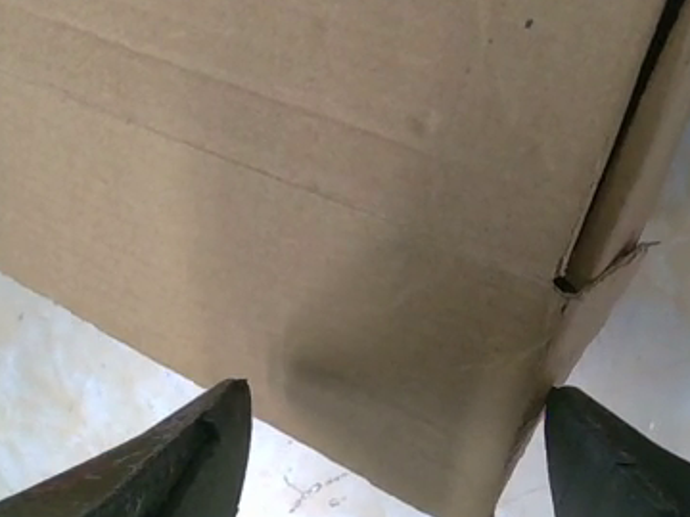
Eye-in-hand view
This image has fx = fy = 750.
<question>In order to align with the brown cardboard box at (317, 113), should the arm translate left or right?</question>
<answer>From what I can see, left.</answer>
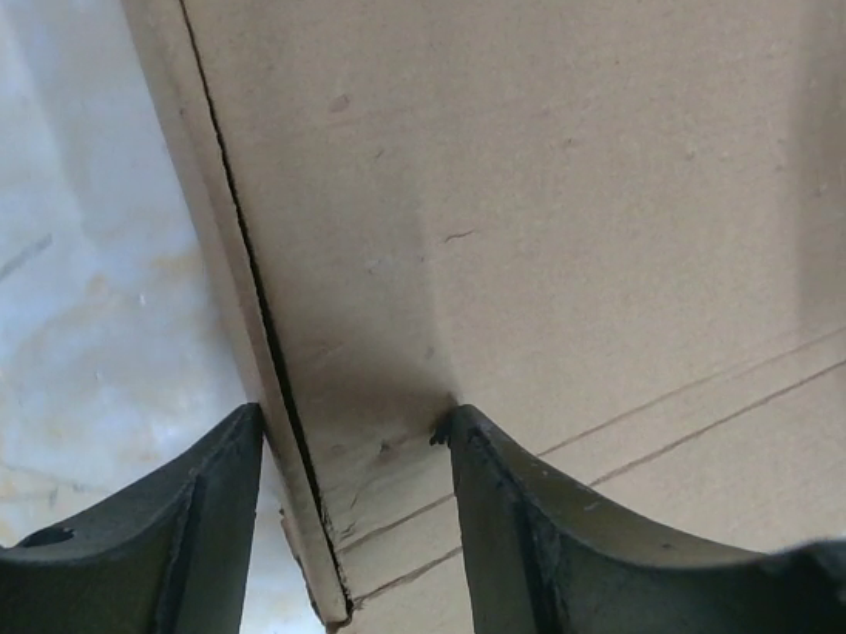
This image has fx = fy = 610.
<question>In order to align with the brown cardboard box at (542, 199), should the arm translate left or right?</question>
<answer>From what I can see, right.</answer>
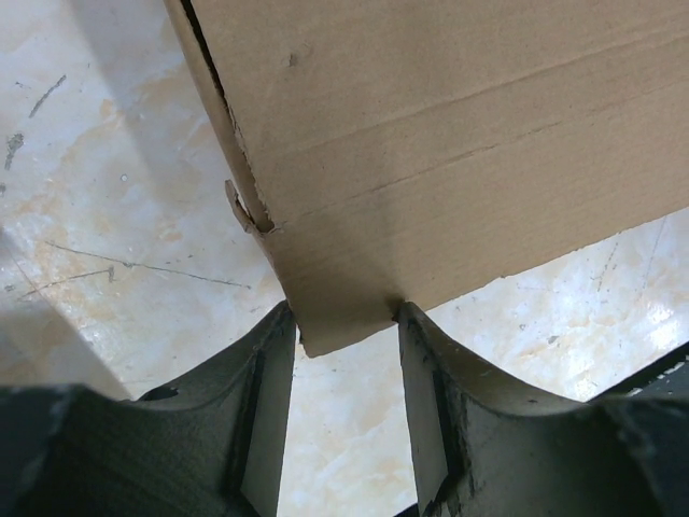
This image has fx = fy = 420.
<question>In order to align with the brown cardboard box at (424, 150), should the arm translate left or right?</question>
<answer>From what I can see, right.</answer>
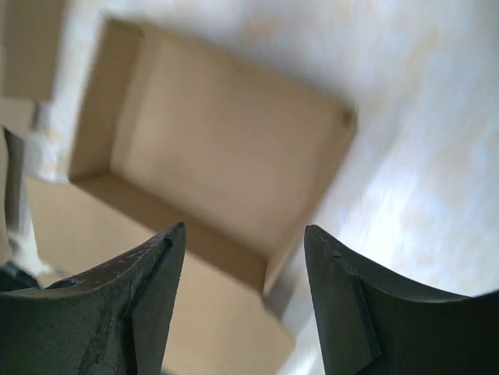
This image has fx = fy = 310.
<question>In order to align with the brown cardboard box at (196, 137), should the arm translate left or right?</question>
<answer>From what I can see, left.</answer>
